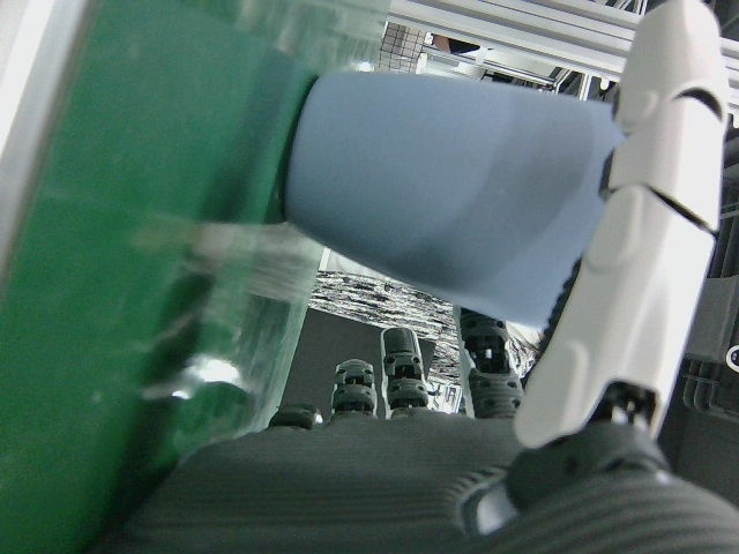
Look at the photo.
the spot at pixel (163,45) or the spot at pixel (271,178) farther away:
the spot at pixel (271,178)
real distance the spot at pixel (88,161) to the spot at pixel (56,401):
3.1 cm
depth at the spot at pixel (56,401):
6.8 cm
the spot at pixel (88,161) camera range:
5.9 cm
the spot at pixel (286,58) z distance from camera:
12.4 cm
the spot at pixel (658,399) range from camera:
6.8 cm
the spot at pixel (507,262) observed depth:
14.4 cm
